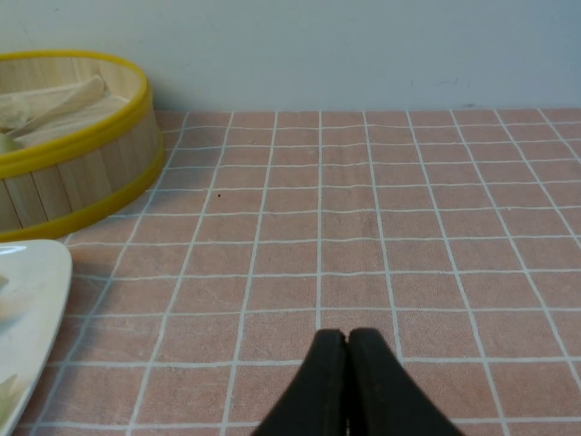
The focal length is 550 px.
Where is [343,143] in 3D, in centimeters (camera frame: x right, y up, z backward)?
(5.3, 7.4, -54.5)

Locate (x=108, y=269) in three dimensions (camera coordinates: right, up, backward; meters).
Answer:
(-0.128, -0.037, -0.398)

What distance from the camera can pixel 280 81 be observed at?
60.3cm

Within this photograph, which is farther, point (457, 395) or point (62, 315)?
point (62, 315)

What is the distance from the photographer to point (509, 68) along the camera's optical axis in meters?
0.576

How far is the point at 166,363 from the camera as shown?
0.322 m

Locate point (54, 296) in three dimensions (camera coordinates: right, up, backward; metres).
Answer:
(-0.144, -0.048, -0.348)

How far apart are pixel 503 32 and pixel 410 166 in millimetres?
190

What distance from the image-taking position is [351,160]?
0.515 m

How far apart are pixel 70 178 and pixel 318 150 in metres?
0.224

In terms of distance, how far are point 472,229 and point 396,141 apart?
15.7 centimetres

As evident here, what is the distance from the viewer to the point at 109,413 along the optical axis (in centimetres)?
29.6

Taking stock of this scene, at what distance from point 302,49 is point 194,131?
142 mm

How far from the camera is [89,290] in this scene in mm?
381

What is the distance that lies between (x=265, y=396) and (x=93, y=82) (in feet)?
1.369

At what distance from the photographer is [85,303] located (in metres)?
0.370

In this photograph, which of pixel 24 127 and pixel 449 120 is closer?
pixel 24 127

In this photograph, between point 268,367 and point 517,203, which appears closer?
point 268,367

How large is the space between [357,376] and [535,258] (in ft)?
1.077

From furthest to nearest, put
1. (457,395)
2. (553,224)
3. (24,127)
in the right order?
(24,127)
(553,224)
(457,395)

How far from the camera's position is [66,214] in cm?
43.4

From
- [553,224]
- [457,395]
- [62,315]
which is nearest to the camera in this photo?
[457,395]

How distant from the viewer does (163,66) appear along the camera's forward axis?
0.603 metres
